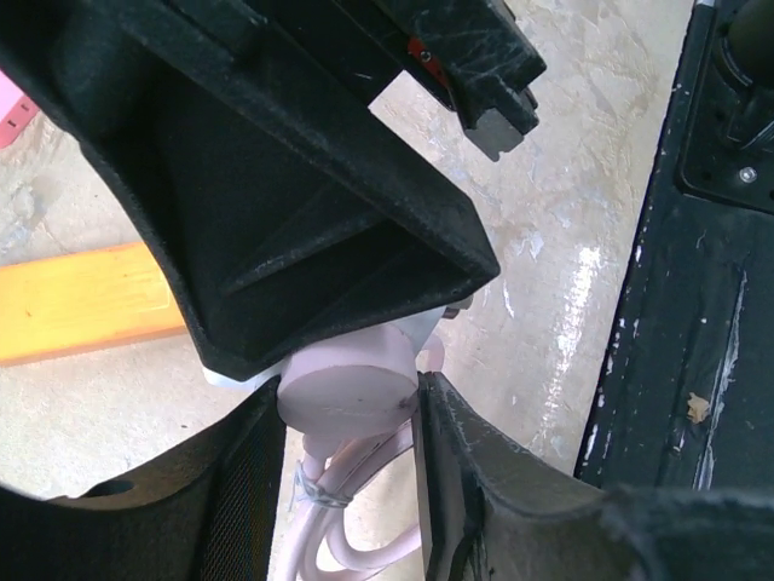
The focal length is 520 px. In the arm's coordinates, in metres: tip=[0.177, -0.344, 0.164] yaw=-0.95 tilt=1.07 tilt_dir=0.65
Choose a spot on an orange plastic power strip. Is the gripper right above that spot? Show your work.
Orange plastic power strip: pixel (78, 303)
Spot straight below the gripper: (358, 380)
Gap right in the image ≈ -0.160 m
Gap up in the image ≈ 0.047 m
Image right, in the arm's axes = (cos(yaw), sin(yaw)) = (cos(-0.95), sin(-0.95)) = (0.582, -0.813)
Image up, in the arm's axes = (-sin(yaw), cos(yaw)) = (0.813, 0.582)
Move = gap right · image right + gap up · image up = -0.160 · (0.582, -0.813) + 0.047 · (0.813, 0.582) = (-0.055, 0.157) m
Target = tip + move = (0.177, -0.344) + (-0.055, 0.157) = (0.122, -0.187) m
Length of the move = √((-0.055)² + 0.157²) = 0.166 m
Lined up (within 0.02 m)? 0.166 ≥ 0.02, so no
